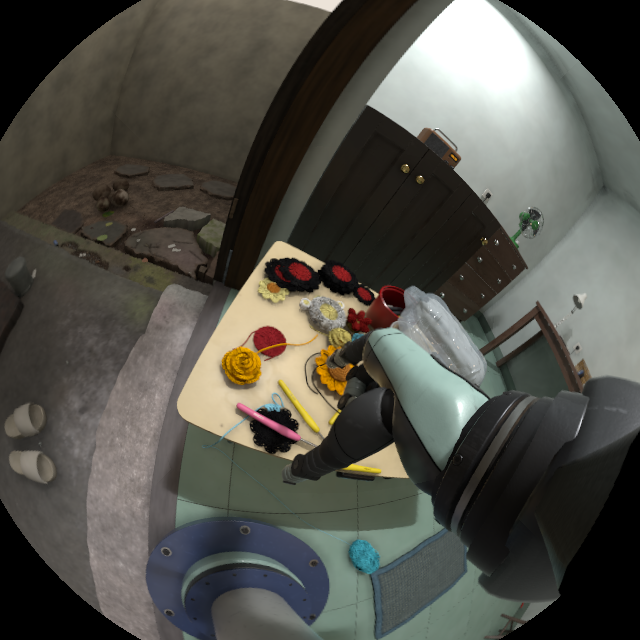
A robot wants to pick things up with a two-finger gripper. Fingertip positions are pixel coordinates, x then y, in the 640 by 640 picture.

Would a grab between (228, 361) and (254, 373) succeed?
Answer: No

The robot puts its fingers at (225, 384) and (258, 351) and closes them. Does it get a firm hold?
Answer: Yes

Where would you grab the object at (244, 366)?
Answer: [[215, 355], [267, 378]]

